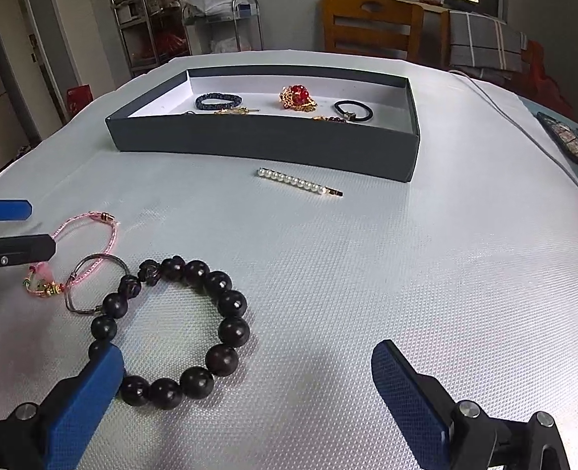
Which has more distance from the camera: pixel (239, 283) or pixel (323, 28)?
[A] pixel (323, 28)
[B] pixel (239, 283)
A
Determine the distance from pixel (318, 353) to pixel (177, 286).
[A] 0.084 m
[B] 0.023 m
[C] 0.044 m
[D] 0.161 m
A
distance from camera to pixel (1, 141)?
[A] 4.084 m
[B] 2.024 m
B
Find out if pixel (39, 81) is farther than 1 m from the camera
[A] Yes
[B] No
A
